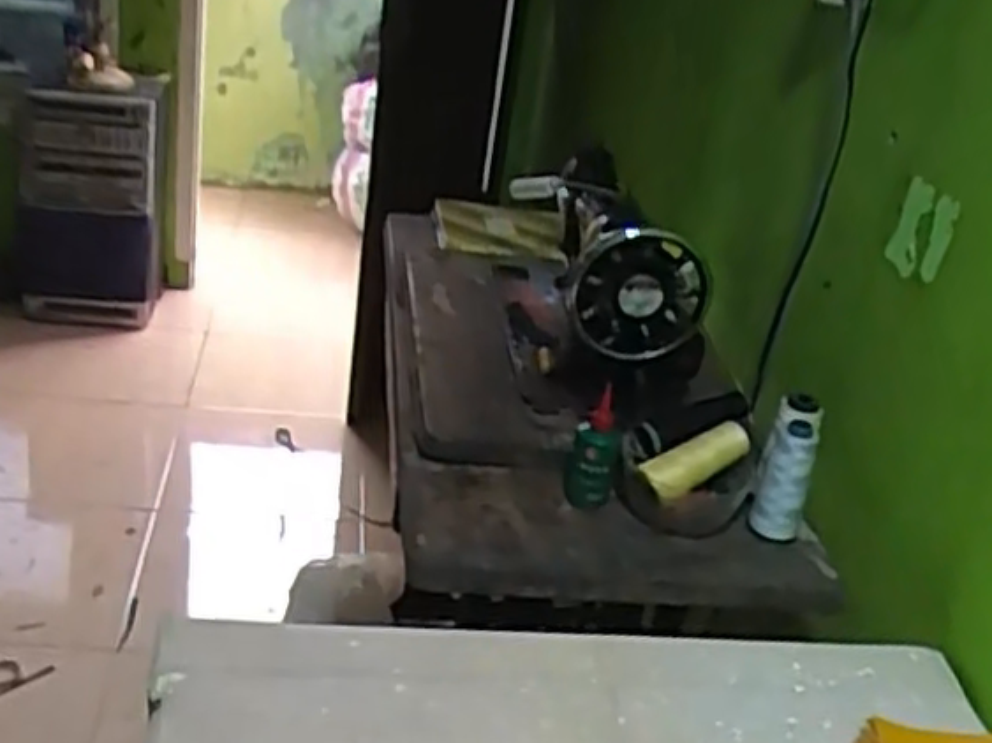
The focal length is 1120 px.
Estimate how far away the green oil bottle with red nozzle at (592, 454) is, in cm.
103.6
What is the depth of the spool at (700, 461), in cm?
103.2
